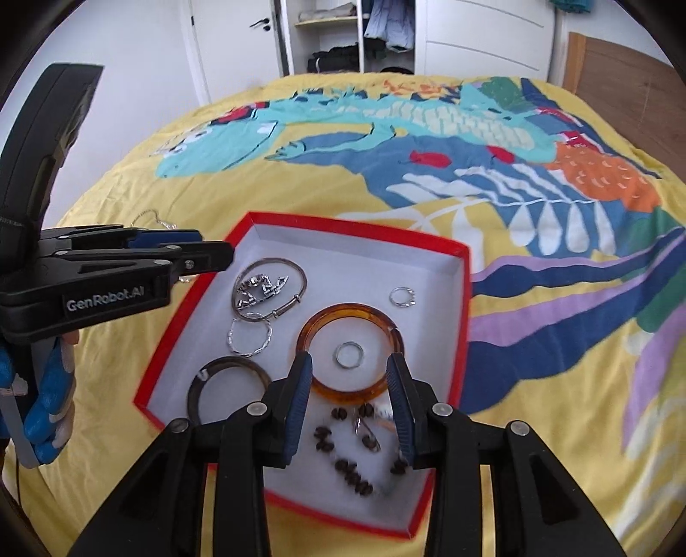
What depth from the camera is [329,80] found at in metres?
0.747

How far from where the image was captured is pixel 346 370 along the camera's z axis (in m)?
0.180

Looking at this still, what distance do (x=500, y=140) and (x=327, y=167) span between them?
34.6 centimetres

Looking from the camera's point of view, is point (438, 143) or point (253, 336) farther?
point (438, 143)

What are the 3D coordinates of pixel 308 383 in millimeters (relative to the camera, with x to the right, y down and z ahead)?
(-17, 39, 106)

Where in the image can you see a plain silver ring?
(349,354)

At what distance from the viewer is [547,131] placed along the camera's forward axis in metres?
0.387

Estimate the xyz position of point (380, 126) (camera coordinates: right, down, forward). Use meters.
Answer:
(0.058, -0.304, 0.413)

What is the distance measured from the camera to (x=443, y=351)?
0.567 ft

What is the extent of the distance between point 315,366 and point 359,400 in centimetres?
4.1

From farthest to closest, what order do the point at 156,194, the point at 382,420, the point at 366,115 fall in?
the point at 366,115 > the point at 156,194 > the point at 382,420

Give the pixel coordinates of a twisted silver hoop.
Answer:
[250, 339]

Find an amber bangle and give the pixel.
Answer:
[343,311]

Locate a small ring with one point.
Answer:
(403,297)

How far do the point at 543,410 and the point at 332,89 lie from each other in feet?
2.919

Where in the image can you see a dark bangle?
(227, 386)

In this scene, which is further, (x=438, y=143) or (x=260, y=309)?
(x=438, y=143)

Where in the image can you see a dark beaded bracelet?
(351, 477)

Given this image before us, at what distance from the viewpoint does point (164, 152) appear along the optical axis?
0.503 metres

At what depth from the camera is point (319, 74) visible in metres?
0.819

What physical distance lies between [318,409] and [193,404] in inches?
3.92

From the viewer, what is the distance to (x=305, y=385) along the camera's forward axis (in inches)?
3.95

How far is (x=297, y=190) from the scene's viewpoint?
30.1 centimetres
